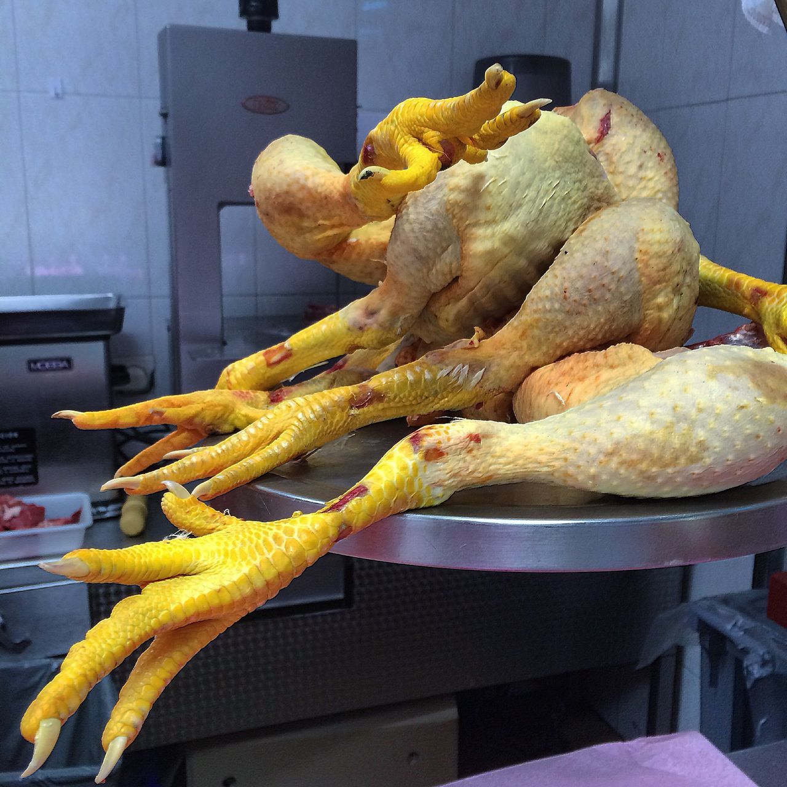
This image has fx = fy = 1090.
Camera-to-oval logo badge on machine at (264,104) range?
4.5 feet
